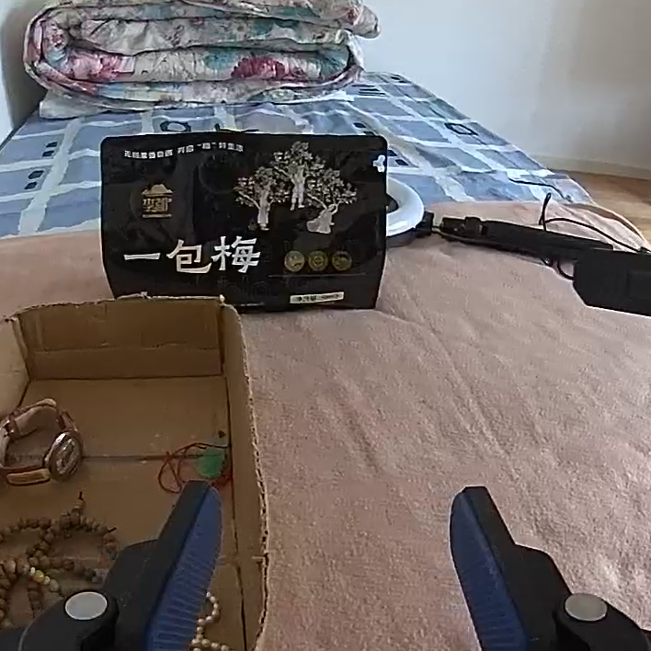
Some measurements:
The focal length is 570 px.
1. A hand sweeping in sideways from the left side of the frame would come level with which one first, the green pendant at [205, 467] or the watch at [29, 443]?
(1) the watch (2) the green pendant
1
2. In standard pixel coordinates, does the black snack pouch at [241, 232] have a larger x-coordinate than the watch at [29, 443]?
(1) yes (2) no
1
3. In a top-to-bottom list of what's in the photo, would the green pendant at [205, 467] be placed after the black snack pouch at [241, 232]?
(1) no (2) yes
2
